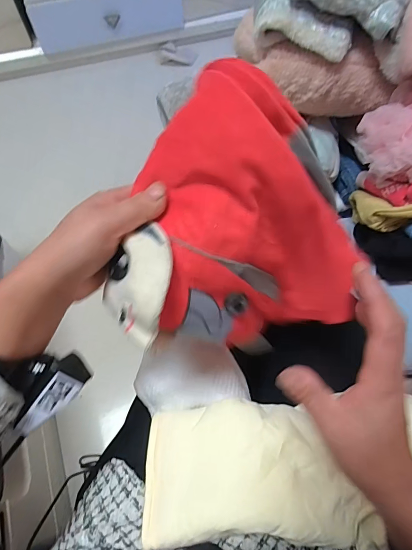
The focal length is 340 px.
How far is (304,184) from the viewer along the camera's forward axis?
0.823ft

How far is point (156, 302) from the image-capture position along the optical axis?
0.24m

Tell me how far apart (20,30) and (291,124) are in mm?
1535

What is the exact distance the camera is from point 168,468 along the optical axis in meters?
0.33

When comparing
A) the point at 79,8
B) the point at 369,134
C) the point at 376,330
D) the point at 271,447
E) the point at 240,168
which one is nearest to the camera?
the point at 376,330

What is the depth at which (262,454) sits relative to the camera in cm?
31.8

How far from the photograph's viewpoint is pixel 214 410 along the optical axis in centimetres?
36.6

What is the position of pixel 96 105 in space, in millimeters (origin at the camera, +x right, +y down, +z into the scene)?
(-515, -790, 1580)

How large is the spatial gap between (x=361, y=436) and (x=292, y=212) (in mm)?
165

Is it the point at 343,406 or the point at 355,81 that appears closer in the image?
the point at 343,406

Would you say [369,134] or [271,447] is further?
[369,134]

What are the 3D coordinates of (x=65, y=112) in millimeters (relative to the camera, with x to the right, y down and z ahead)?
(-645, -748, 1551)

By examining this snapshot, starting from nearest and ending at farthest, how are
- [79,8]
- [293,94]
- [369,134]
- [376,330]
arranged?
[376,330] → [369,134] → [293,94] → [79,8]

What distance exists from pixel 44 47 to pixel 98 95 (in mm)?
272

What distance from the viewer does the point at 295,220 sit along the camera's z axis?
0.27 meters

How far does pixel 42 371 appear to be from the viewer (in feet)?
0.86

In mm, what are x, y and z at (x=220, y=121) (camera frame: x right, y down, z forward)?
(10, -105, 232)

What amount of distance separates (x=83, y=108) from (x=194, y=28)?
0.60 meters

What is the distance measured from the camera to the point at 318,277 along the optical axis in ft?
1.03

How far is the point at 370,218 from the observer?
43.3 cm

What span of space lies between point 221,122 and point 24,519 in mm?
661

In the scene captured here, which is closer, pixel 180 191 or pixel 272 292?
pixel 180 191

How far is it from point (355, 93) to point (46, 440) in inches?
32.66
